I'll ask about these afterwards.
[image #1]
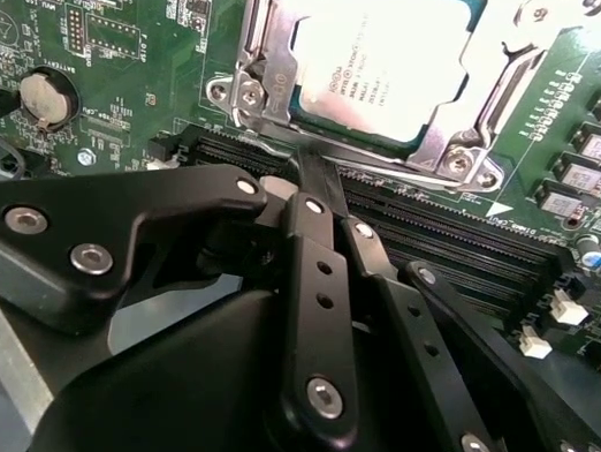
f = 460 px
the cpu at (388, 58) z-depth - 13 centimetres
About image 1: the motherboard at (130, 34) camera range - 15 centimetres
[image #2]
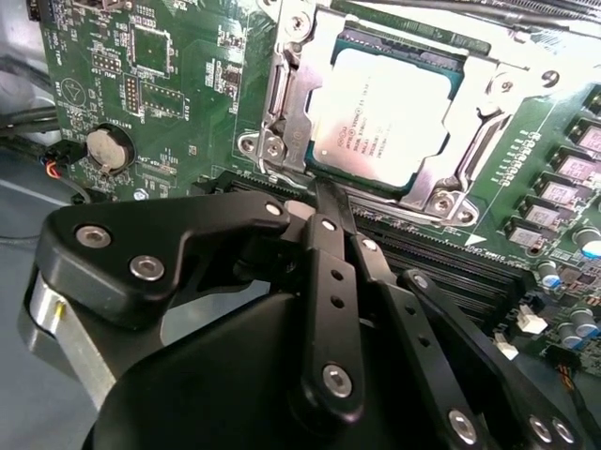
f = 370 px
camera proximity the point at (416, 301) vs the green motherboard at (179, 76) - the point at (416, 301)
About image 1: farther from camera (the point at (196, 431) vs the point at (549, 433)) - the point at (549, 433)
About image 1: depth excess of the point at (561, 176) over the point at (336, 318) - 6 centimetres
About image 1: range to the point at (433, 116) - 14 centimetres
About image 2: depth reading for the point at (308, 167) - 15 centimetres
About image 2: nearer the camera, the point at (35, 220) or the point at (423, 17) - the point at (423, 17)
